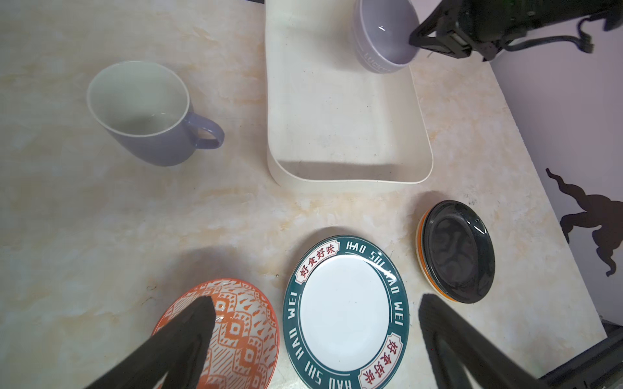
How far are the fingers' ends from the green-rimmed white plate at x=345, y=303?
Answer: 24.4 centimetres
How far are the fingers' ends from the glossy lavender bowl at x=386, y=22?
Answer: 40.7 centimetres
How far are the fingers' ends from the black plate at x=459, y=258?
Answer: 37.2 centimetres
How far are the fingers' ends from the orange-patterned bowl at x=243, y=350?
Answer: 22.3 centimetres
